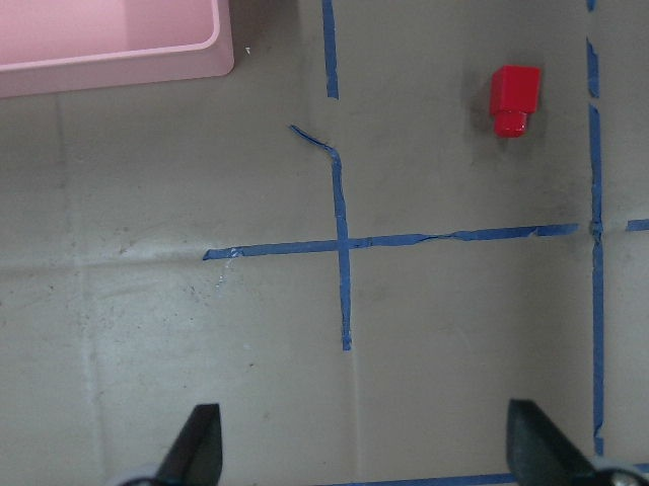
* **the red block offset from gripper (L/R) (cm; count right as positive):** 14.6
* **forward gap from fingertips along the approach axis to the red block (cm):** 25.8
